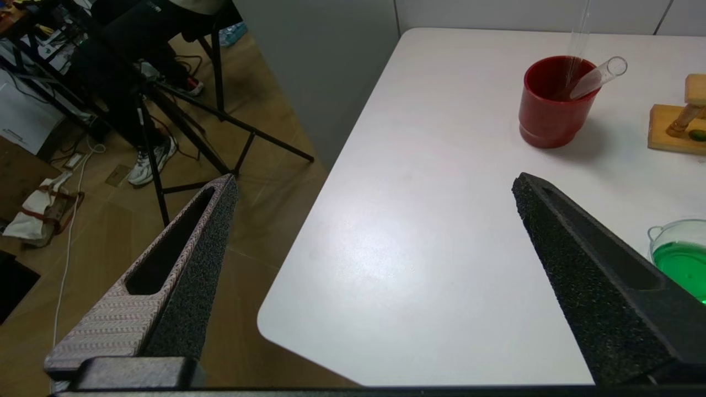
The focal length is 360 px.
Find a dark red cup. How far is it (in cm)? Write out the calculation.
Pixel: (552, 117)
Endpoints: (524, 88), (586, 117)
Size in pixels = sqrt((586 - 524)^2 + (117 - 88)^2) = 68 px
Physical size: about 7.9 cm
Distance = focal length * physical size / size in pixels = 360 * 7.9 / 68 = 41.8 cm
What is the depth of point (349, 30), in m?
0.76
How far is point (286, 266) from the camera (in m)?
0.49
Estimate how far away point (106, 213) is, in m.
1.84
